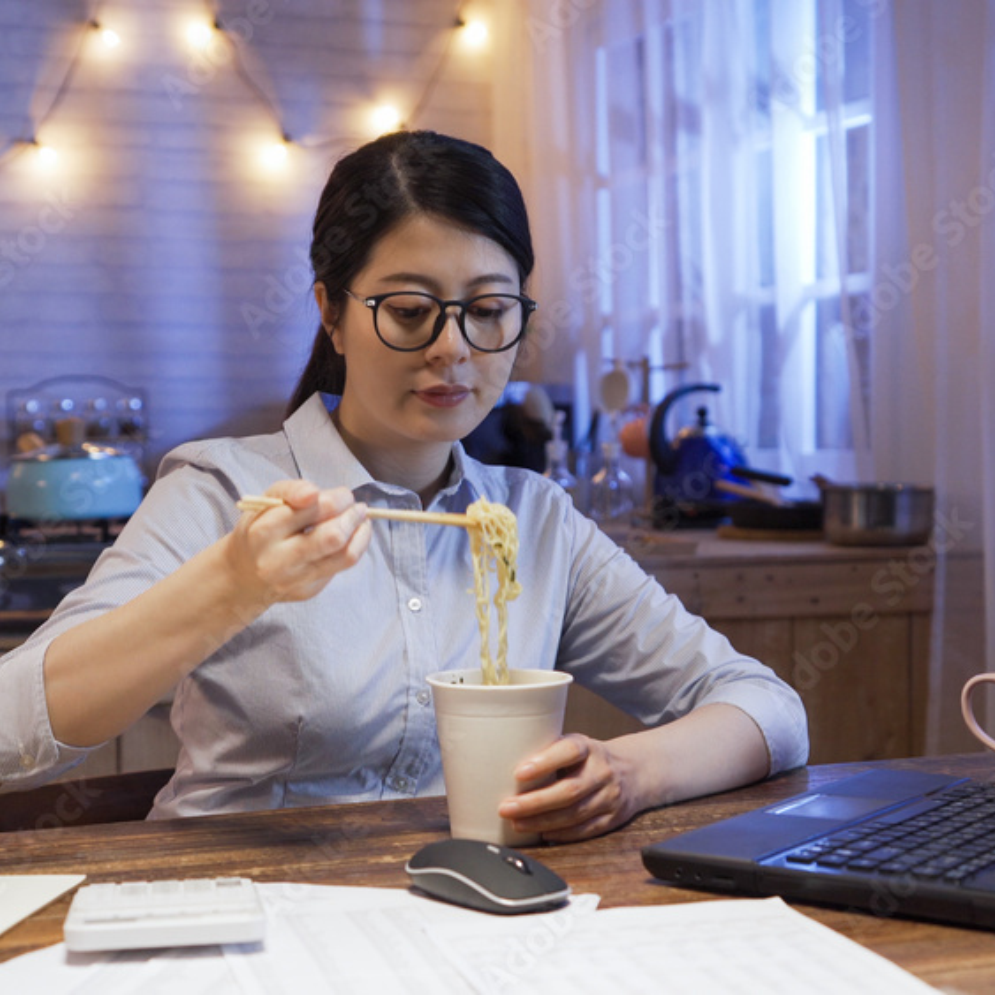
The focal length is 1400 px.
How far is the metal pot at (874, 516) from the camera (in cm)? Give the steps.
Endpoints: (823, 511), (934, 519)
Real span ~ 20.8 cm
Span in the image = sqrt((934 - 823)**2 + (519 - 511)**2) = 111 px
Distance from the camera = focal length * real span / span in the image = 1400 * 20.8 / 111 = 262.3 cm
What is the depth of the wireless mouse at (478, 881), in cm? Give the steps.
Endpoints: (406, 861), (569, 897)
Real span ~ 10.8 cm
Span in the image = sqrt((569 - 406)**2 + (897 - 861)**2) = 167 px
Distance from the camera = focal length * real span / span in the image = 1400 * 10.8 / 167 = 90.5 cm
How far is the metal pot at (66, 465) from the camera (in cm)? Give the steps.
Endpoints: (6, 481), (145, 481)
Real span ~ 26.5 cm
Span in the image = 145 - 6 = 139 px
Distance from the camera = focal length * real span / span in the image = 1400 * 26.5 / 139 = 266.9 cm
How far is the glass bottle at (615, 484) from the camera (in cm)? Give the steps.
Endpoints: (614, 443), (611, 525)
Real span ~ 19.5 cm
Span in the image = sqrt((614 - 611)**2 + (525 - 443)**2) = 82 px
Distance from the camera = focal length * real span / span in the image = 1400 * 19.5 / 82 = 332.9 cm
